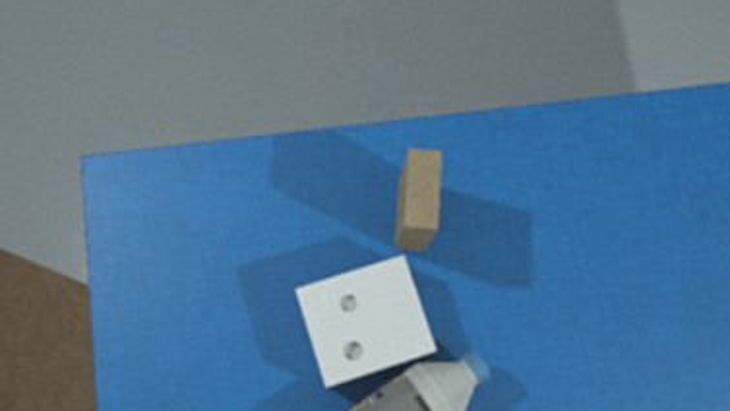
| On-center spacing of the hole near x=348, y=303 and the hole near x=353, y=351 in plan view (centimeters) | 4 |
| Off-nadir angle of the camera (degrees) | 15 |
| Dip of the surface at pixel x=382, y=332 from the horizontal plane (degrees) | 0 |
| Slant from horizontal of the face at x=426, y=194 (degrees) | 0 |
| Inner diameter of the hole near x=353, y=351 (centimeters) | 2 |
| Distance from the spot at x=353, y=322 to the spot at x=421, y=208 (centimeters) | 12 |
